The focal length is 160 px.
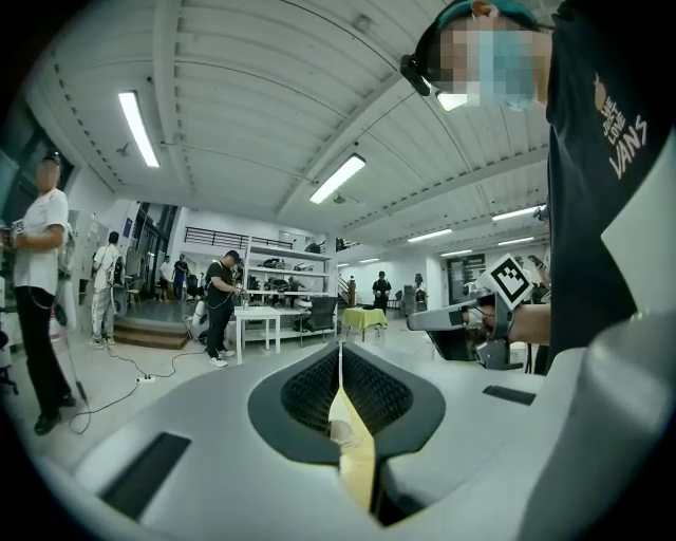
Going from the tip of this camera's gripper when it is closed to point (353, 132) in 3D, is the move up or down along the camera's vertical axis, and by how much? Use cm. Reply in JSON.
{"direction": "up", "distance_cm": 156.7}

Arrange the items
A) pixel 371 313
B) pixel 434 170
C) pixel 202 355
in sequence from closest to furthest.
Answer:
pixel 202 355, pixel 434 170, pixel 371 313

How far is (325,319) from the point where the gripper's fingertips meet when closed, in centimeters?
288.3

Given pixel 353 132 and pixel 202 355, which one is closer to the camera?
pixel 353 132

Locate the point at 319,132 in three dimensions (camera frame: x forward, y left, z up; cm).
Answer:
(163.8, 24.0, 167.3)

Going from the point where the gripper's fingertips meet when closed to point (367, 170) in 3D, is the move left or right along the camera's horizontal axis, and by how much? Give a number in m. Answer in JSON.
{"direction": "right", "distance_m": 0.452}

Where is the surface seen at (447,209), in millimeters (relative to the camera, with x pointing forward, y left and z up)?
(3333, -2645, 1386)

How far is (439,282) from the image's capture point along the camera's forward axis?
5.666 metres

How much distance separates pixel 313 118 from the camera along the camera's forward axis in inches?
56.18

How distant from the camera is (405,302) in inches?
234.78

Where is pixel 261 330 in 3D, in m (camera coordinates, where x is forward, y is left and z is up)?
(3.035, 1.628, -1.344)

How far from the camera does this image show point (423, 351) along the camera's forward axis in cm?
256.3

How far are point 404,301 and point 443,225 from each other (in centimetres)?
321.4

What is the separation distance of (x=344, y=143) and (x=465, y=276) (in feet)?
20.842

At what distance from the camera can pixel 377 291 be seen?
427.7 cm

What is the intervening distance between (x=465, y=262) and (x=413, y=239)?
9.912 ft

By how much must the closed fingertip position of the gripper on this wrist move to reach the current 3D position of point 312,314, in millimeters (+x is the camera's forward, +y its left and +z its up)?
(2544, 466, -771)

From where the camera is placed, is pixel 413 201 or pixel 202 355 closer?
pixel 202 355

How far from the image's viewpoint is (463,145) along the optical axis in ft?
5.057

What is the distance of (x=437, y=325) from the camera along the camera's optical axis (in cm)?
18.6

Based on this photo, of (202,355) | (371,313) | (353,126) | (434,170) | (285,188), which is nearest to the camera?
(353,126)

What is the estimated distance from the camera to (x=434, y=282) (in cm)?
550.7

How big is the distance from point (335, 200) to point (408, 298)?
494.1 centimetres

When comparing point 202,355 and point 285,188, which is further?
point 285,188

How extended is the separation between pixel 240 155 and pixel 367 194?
2365 mm

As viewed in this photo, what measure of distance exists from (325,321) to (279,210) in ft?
8.585

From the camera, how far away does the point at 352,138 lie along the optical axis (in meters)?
1.733
